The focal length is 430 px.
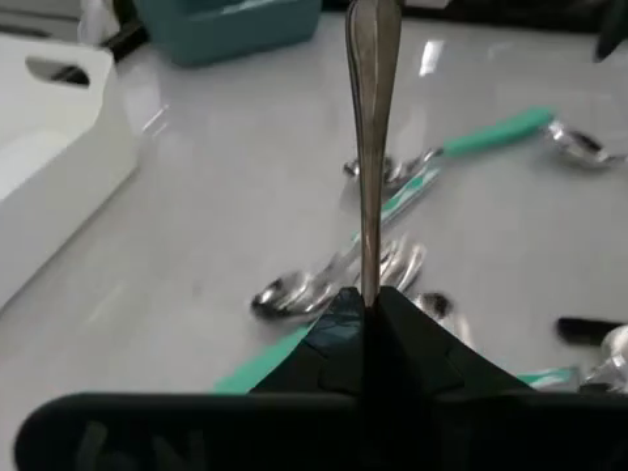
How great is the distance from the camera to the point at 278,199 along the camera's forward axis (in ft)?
1.01

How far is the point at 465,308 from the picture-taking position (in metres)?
0.24

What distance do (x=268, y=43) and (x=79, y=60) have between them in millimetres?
211

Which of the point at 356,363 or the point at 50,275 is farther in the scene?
the point at 50,275

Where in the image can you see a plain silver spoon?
(372, 144)

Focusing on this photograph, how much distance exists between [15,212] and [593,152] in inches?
15.06

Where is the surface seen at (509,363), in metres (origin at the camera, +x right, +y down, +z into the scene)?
(0.101, 0.066, 0.215)

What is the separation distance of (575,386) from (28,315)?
0.29 metres

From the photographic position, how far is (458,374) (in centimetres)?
6.2

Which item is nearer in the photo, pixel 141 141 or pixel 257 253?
pixel 257 253

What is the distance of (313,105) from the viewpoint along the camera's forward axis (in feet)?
1.29

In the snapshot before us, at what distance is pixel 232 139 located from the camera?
1.181 ft

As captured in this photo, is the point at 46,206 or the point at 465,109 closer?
the point at 46,206

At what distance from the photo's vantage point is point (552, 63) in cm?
43.5

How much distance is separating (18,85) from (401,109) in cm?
31.4

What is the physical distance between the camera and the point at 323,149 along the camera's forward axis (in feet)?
1.13

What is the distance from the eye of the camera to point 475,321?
0.23 metres

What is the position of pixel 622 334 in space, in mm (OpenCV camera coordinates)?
(154, 49, 206)
